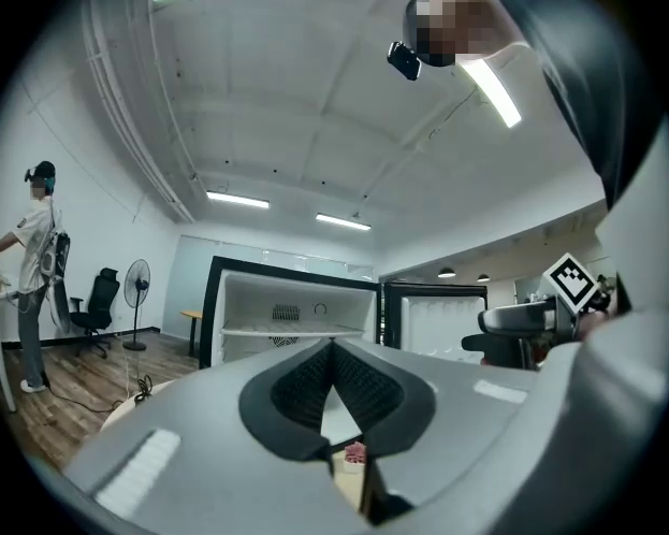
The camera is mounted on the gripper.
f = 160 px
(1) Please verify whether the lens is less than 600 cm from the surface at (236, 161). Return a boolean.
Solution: true
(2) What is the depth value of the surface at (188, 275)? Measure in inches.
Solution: 125.6 in
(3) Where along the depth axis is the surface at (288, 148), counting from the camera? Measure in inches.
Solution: 105.7 in
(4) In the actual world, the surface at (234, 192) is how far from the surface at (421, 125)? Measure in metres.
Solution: 4.530 m
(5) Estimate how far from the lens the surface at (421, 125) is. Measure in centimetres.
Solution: 196.5 cm
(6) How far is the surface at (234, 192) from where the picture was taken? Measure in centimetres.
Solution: 372.1 cm
